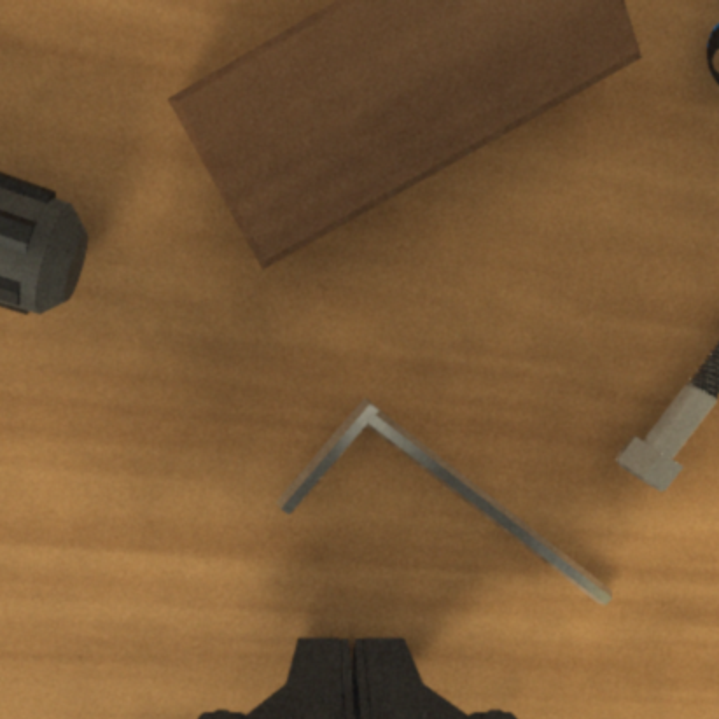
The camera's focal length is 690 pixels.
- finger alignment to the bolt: 6.0 cm to the right; 5.3 cm up.
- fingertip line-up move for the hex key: 1.7 cm to the right; 3.9 cm up.
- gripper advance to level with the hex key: 0.7 cm.
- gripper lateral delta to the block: 0.4 cm to the right.
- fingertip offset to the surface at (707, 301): 6.3 cm to the right; 6.7 cm up; 1.8 cm forward.
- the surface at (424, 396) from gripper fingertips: 5.6 cm.
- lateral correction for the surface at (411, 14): 0.7 cm to the right.
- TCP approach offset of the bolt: 0.9 cm.
